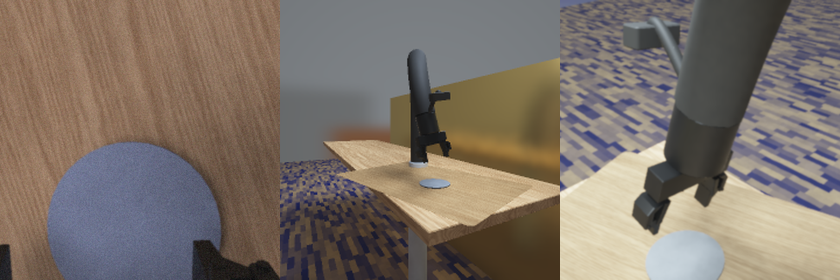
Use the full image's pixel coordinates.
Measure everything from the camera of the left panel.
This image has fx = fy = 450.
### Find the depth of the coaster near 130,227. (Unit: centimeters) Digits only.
26

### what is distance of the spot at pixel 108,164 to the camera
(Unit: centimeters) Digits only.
26

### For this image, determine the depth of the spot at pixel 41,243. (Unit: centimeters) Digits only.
27

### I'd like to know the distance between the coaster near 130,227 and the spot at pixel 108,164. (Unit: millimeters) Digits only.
39

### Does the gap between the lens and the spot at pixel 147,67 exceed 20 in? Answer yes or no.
No.

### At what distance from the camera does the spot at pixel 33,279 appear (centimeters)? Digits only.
27

